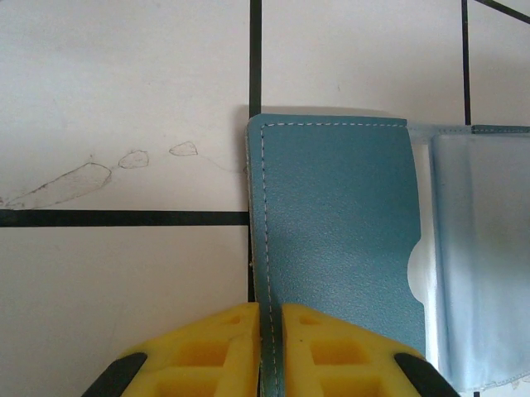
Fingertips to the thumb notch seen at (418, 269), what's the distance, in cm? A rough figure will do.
6 cm
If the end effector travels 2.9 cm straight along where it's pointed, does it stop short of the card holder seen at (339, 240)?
nope
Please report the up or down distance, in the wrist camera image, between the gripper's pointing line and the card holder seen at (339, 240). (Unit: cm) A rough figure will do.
up: 2 cm
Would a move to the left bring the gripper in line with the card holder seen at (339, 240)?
nope
